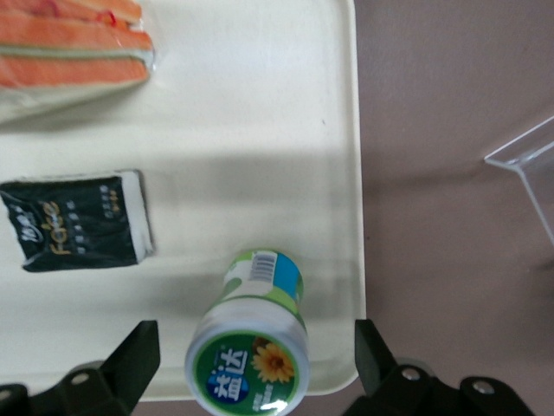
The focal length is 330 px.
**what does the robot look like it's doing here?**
It seems to be lining its open gripper up with a small bottle to pick it up.

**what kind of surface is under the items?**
an off-white tray on a brownish surface

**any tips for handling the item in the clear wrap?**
Grip it gently, since it looks soft and could get squashed.

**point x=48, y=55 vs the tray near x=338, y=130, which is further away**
The tray near x=338, y=130

